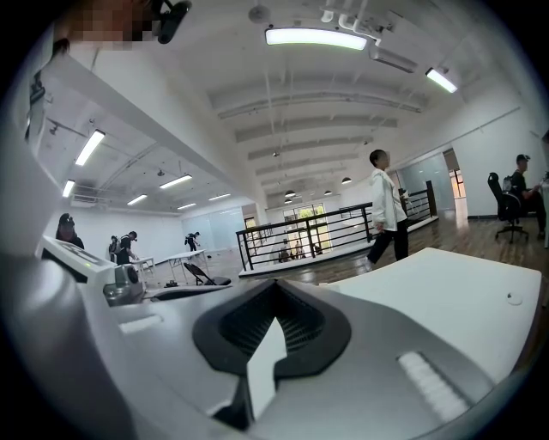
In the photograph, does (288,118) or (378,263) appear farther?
(288,118)

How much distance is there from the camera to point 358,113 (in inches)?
105.48

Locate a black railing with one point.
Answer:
[300,231]

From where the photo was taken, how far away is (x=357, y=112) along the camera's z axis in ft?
8.65

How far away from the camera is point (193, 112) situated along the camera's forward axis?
1280 mm

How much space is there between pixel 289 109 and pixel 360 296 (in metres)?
3.43

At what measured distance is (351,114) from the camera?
2.77m

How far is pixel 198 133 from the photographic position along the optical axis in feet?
4.68

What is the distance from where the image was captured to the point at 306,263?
8.420 ft

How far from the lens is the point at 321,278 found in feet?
6.33

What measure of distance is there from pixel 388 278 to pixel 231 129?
12.169ft

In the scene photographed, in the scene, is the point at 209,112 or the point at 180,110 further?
the point at 209,112

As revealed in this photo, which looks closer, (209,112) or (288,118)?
(209,112)

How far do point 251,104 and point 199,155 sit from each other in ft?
5.02

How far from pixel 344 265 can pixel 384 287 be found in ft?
6.76

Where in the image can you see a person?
(390,215)

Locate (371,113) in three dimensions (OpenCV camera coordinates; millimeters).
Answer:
(2714, -2969, 2664)

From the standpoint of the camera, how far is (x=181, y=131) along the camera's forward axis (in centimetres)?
107.7

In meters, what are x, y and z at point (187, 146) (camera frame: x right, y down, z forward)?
(-1.036, -0.800, 1.204)
